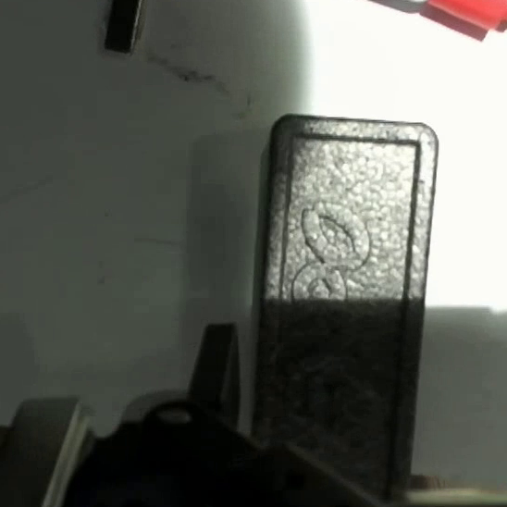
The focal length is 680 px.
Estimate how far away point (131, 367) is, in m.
0.236
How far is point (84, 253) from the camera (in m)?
0.234
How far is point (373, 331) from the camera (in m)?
0.225
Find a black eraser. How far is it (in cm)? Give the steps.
Position in the image: (346, 286)
Endpoints: (255, 298), (423, 313)
Size in pixels = sqrt((423 - 255)**2 + (313 - 298)**2) = 169 px
Real size ~ 5.6 cm
Depth = focal length * real size / size in pixels = 680 * 5.6 / 169 = 22.5 cm
